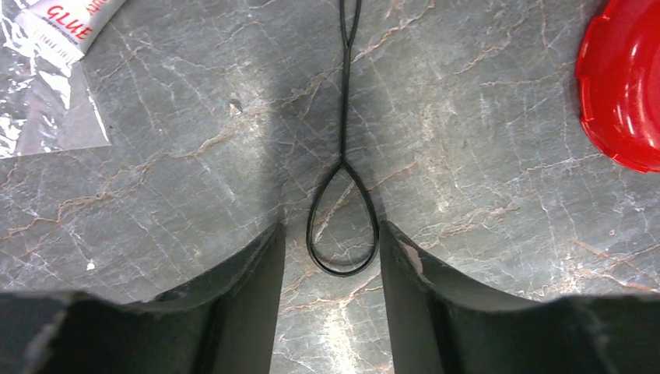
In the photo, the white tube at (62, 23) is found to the left of the gripper.
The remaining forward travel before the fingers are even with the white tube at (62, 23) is 3 centimeters.
